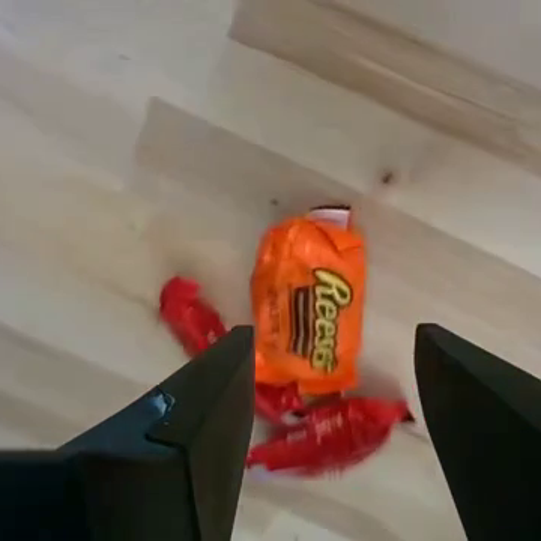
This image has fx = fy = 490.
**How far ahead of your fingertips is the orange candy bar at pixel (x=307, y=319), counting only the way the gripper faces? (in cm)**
7.5 cm

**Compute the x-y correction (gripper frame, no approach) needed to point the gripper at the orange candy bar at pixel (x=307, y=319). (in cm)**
left: 0.8 cm / down: 2.9 cm

